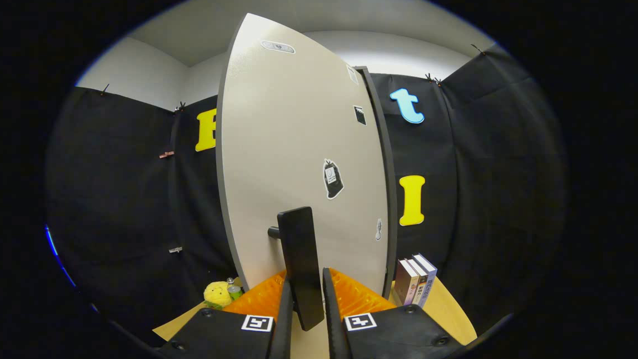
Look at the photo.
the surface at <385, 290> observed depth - 36.3 centimeters.
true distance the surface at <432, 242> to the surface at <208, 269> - 139.0 centimeters.
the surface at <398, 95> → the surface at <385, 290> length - 106.6 centimeters.
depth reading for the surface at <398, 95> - 88.3 centimeters.
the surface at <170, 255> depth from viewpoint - 70.5 centimeters.
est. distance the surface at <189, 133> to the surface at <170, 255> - 86.8 centimeters.
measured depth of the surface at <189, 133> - 88.6 centimeters.
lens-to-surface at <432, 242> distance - 86.9 centimeters.
